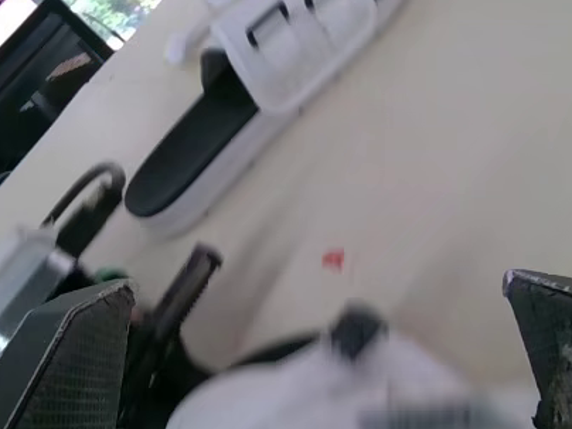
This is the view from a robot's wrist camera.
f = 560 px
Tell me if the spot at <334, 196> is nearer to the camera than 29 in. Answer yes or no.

yes

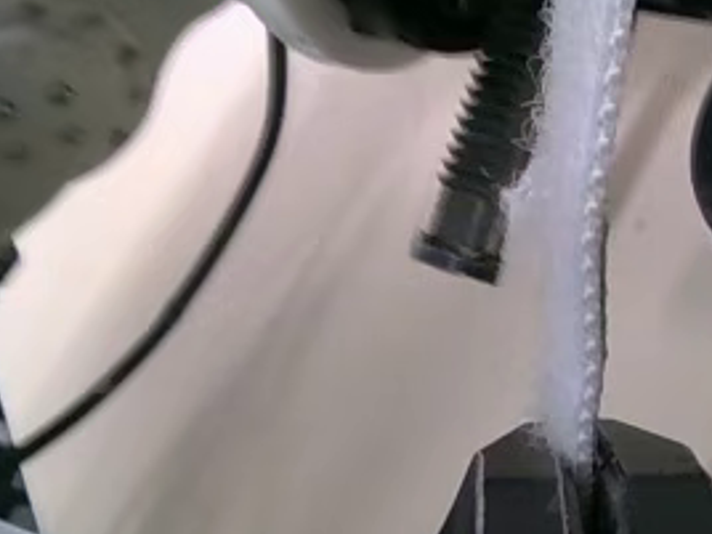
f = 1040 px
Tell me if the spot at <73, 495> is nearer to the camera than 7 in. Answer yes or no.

no

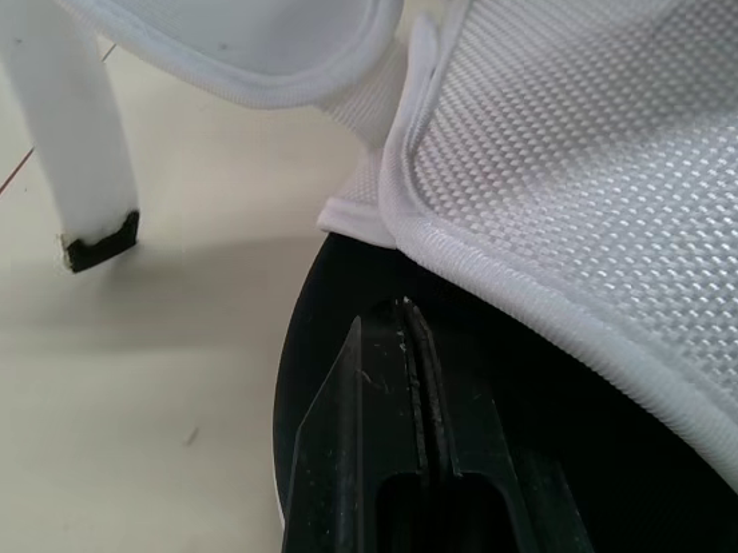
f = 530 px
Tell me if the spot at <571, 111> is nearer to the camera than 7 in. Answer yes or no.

yes

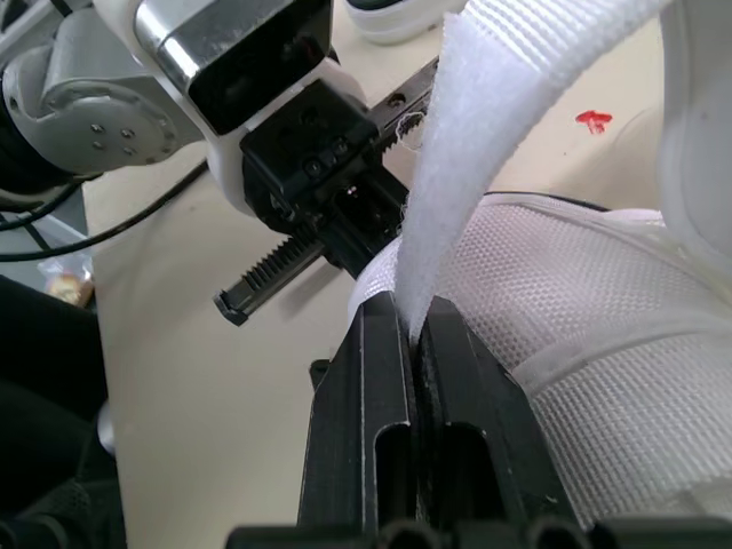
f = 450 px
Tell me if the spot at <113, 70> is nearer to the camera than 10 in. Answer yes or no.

yes

